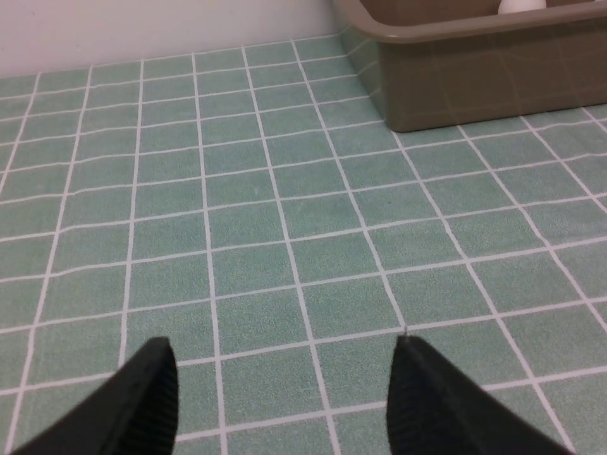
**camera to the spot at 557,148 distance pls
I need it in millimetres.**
408 mm

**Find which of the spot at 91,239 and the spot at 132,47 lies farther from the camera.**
the spot at 132,47

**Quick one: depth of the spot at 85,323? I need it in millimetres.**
301 mm

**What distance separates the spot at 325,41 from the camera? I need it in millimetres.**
557 mm

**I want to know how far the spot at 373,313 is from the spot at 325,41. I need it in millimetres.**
342 mm

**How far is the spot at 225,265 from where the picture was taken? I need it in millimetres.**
330 mm

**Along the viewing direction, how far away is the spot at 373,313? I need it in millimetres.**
301 mm

